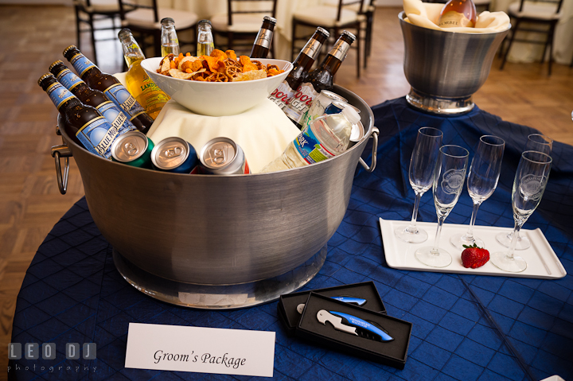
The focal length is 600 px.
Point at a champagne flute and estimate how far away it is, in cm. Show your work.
Position in the image: (444, 198)
Edge pixels: (431, 266), (455, 145)
Size in pixels = √((455 − 431)² + (266 − 145)²) = 123 px
Real size ≈ 19.2 cm
Depth = focal length × real size / size in pixels = 600 × 19.2 / 123 = 93.7 cm
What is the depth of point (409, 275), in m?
0.979
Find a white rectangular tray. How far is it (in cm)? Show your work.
Position in the image: (488, 234)
Edge pixels: (383, 242), (559, 261)
Size in pixels = √((559 − 383)² + (261 − 242)²) = 177 px
Real size ≈ 30.7 cm
Depth = focal length × real size / size in pixels = 600 × 30.7 / 177 = 104.1 cm
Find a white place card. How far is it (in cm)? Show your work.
Position in the image: (200, 350)
Edge pixels: (128, 345), (273, 355)
Size in pixels = √((273 − 128)² + (355 − 345)²) = 145 px
Real size ≈ 19.5 cm
Depth = focal length × real size / size in pixels = 600 × 19.5 / 145 = 80.7 cm
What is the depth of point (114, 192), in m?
0.789
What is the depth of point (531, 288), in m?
0.962
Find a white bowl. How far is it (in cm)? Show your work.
Position in the image: (218, 91)
Edge pixels: (159, 87), (274, 89)
Size in pixels = √((274 − 159)² + (89 − 87)²) = 115 px
Real size ≈ 16.9 cm
Depth = focal length × real size / size in pixels = 600 × 16.9 / 115 = 88.2 cm
